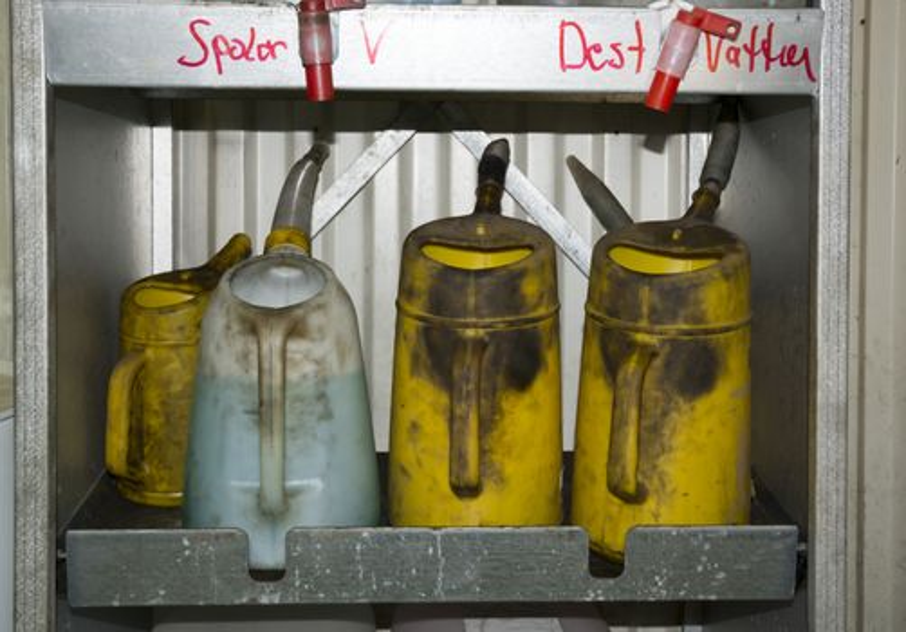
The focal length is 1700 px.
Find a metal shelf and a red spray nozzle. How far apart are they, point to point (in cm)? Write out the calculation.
Metal shelf: pixel (412, 564), depth ≈ 147.2 cm
Red spray nozzle: pixel (684, 51), depth ≈ 147.1 cm
Difference in the image plane ≈ 50.4 cm
Depth difference = 147.2 - 147.1 = 0.1 cm
Straight-line distance = sqrt(difference in the image plane^2 + depth difference^2) = sqrt(50.4^2 + 0.1^2) = 50.4 cm
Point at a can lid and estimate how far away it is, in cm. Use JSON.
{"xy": [670, 277], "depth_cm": 148.9}
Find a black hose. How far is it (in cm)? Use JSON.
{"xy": [722, 147], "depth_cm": 178.2}
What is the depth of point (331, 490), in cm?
151.6
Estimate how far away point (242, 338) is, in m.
1.494
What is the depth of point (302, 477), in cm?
150.7
